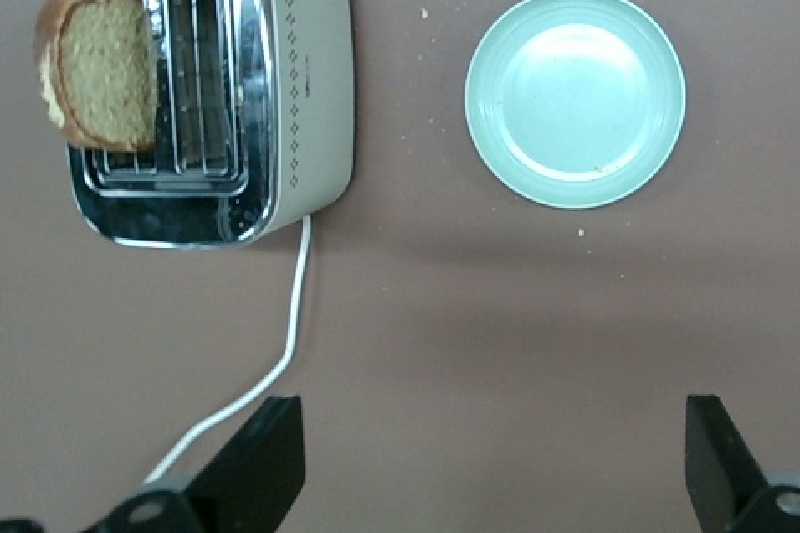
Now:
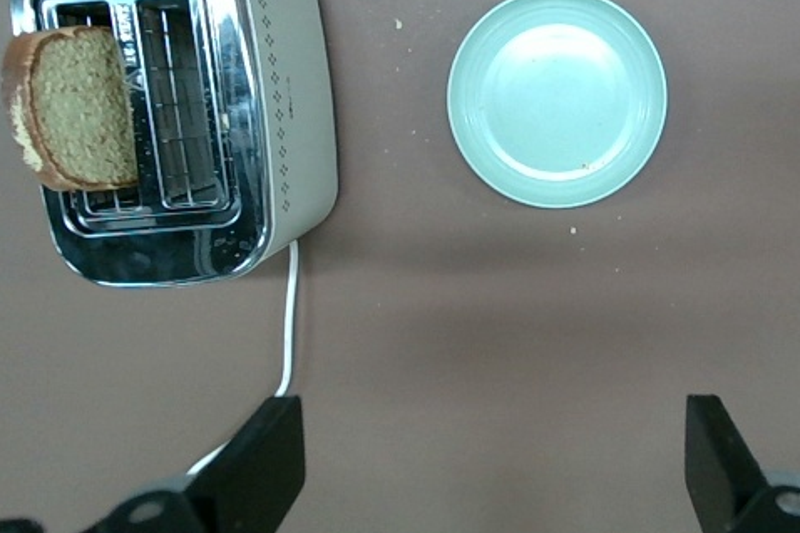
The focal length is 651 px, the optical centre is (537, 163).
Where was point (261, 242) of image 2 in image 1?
[265, 214]
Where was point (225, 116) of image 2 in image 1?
[240, 89]
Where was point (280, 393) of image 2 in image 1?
[281, 369]
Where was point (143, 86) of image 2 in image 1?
[166, 54]
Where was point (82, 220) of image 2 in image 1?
[101, 178]
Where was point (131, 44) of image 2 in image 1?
[158, 13]
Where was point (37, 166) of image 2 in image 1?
[60, 123]
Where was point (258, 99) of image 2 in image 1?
[273, 75]
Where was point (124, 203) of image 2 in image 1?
[143, 165]
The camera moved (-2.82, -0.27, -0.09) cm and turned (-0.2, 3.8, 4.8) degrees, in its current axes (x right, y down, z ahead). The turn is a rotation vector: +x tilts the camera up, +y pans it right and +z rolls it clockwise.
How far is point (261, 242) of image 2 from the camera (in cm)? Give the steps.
In image 1: (265, 214)
Lens distortion: small
Corrected for the turn = (265, 214) rotated by (0.2, -3.8, -4.8) degrees = (218, 238)
Parallax in x = 218 - 261 = -43 px
Pixels from centre = 218 - 537 = -319 px
Depth = (focal length * move right - pixels from centre * move ahead) / parallax = (651 * (-2.82) - (-319) * (-0.09)) / (-43) = (-1835.82 - 28.71) / (-43) = -1864.53 / (-43) = 43.4 cm
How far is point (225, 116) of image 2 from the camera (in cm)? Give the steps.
In image 1: (240, 89)
Lens distortion: small
Corrected for the turn = (240, 89) rotated by (0.2, -3.8, -4.8) degrees = (181, 112)
Parallax in x = 181 - 225 = -44 px
Pixels from centre = 181 - 537 = -356 px
Depth = (focal length * move right - pixels from centre * move ahead) / parallax = (651 * (-2.82) - (-356) * (-0.09)) / (-44) = (-1835.82 - 32.04) / (-44) = -1867.86 / (-44) = 42.5 cm
